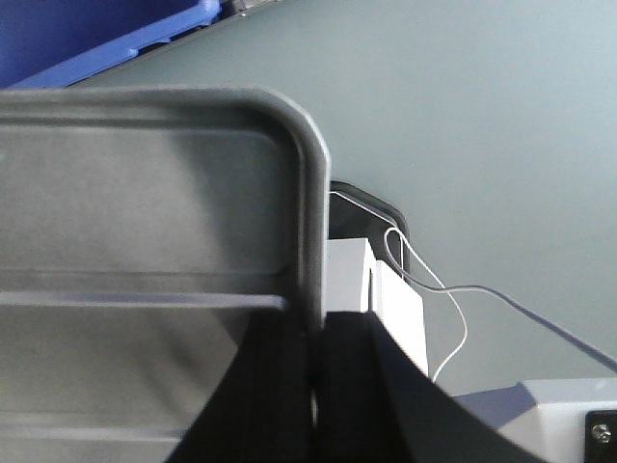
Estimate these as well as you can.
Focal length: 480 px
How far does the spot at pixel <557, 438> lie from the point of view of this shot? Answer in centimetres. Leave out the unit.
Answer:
30.5
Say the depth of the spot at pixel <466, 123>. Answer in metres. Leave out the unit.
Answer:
0.925
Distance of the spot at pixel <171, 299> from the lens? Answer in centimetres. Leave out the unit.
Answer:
12.8
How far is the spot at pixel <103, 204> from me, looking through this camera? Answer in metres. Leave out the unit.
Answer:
0.118
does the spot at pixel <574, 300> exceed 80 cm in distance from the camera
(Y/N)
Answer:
Y.
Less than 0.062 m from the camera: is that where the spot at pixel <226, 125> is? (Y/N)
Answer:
N.
